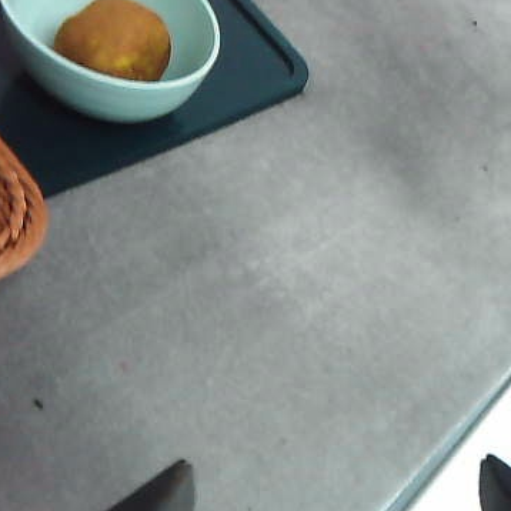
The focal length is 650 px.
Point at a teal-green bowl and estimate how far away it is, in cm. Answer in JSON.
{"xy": [114, 103], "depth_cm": 35.9}
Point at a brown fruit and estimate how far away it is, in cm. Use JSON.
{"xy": [114, 36], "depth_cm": 37.2}
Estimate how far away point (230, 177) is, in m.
0.424
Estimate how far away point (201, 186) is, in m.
0.410
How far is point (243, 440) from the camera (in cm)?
34.2
